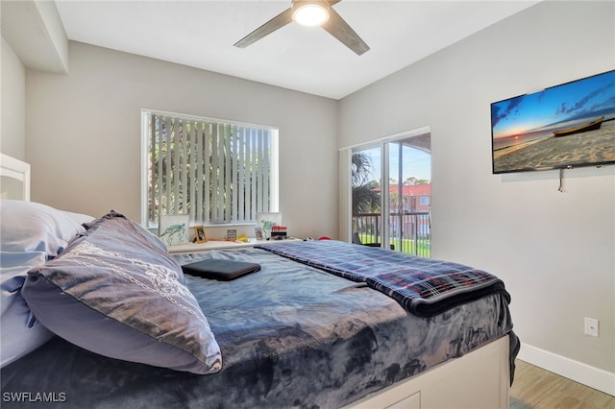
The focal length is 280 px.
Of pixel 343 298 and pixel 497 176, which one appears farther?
pixel 497 176

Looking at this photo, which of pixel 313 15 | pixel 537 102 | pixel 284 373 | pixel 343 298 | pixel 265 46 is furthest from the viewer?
pixel 265 46

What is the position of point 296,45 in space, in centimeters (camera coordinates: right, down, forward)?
(-11, -161, 288)

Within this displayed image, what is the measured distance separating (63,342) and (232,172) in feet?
10.0

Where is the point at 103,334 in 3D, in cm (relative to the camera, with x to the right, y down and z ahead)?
(-43, 28, 60)

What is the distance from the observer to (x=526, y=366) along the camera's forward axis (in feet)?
7.29

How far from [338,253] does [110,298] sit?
1.56m

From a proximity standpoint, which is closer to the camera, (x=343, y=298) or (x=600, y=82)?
(x=343, y=298)

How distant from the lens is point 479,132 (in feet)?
8.68

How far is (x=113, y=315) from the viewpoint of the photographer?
0.60m

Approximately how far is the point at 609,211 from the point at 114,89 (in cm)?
434

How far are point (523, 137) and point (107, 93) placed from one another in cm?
389

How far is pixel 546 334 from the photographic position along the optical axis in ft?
7.23

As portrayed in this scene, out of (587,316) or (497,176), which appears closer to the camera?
(587,316)

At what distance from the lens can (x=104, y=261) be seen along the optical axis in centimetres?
73

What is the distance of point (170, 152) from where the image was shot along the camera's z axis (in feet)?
10.7

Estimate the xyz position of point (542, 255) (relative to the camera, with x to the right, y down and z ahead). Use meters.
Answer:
(1.84, 0.40, 2.24)

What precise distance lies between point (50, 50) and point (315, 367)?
3.08m

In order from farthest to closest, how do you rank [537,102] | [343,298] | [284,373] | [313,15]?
[537,102] > [313,15] > [343,298] > [284,373]

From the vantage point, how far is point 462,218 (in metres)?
2.79

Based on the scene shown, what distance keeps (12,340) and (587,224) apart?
9.66 ft

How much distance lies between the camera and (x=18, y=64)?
238 centimetres

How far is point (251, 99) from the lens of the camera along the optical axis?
3727 mm
